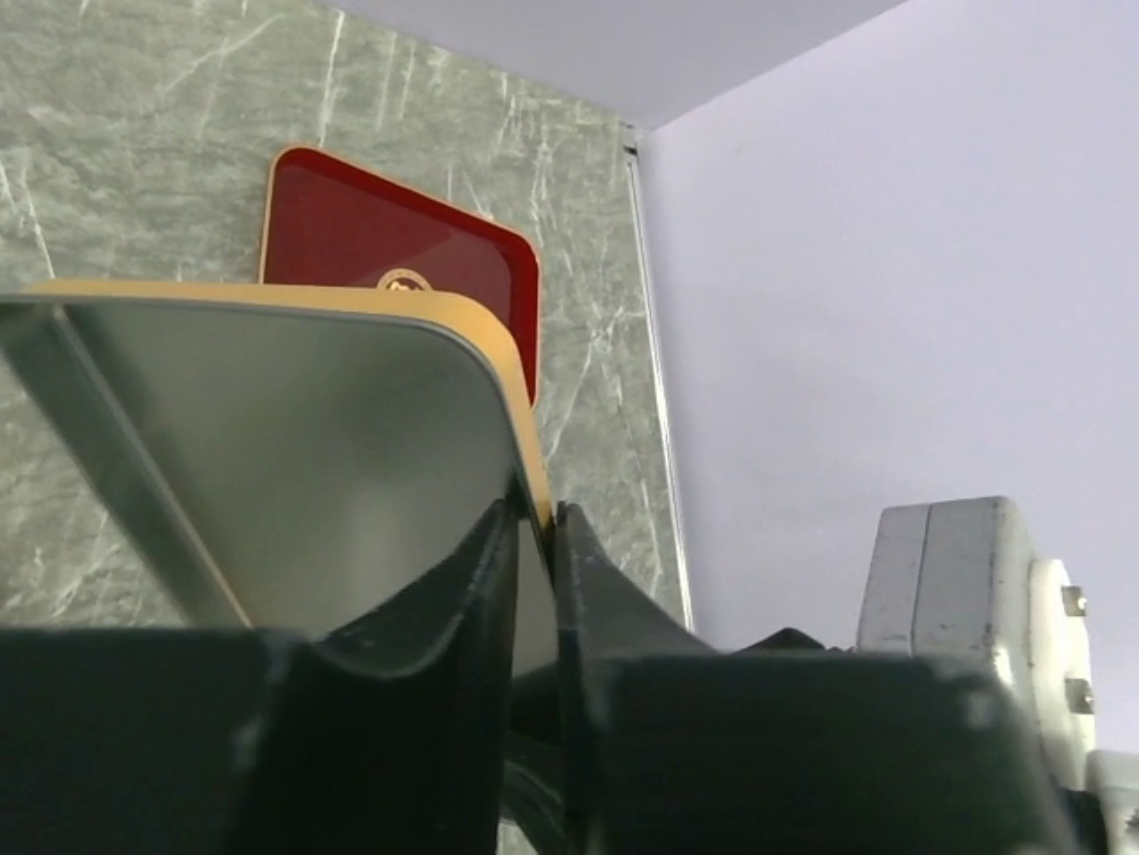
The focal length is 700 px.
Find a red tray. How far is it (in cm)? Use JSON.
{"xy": [346, 227], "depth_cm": 50.5}
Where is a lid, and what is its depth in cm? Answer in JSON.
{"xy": [294, 449], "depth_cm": 16.5}
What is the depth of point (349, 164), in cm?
49.6
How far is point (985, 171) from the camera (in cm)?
57.4
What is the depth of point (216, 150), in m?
0.447
